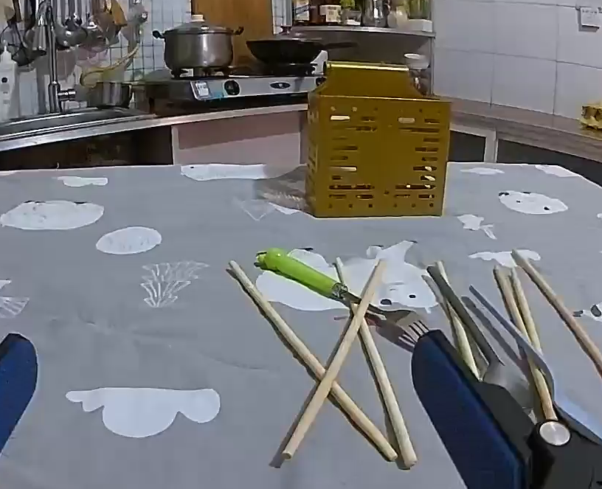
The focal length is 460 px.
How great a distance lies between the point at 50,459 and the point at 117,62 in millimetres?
1677

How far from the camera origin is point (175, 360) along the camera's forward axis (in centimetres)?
25.0

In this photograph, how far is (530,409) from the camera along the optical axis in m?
0.215

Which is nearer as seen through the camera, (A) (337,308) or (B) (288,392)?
(B) (288,392)

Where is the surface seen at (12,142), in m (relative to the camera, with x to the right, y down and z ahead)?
(-0.685, -0.240, 0.914)

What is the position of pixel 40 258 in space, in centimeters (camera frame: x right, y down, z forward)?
(-22.6, 1.5, 35.2)

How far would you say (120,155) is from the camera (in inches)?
48.21

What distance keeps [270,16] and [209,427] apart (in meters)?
2.097

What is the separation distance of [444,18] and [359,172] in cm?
194.4

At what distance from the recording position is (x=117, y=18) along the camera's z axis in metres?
1.443

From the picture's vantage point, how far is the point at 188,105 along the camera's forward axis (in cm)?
134.1

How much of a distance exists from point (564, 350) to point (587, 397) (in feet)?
0.158

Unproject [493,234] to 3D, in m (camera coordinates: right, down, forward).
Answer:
(0.207, -0.008, 0.456)

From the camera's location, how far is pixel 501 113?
62.83 inches

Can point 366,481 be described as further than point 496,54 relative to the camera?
No

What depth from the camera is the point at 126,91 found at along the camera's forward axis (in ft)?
4.866

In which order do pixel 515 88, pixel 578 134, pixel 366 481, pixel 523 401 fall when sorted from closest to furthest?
1. pixel 366 481
2. pixel 523 401
3. pixel 578 134
4. pixel 515 88

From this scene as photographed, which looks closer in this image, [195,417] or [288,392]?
[195,417]

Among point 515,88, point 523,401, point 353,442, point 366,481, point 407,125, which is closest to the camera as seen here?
point 366,481

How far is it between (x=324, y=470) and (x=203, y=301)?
0.163 meters

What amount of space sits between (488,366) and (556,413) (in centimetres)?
5.6

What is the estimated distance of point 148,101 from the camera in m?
1.497

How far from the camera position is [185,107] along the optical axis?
1338 millimetres
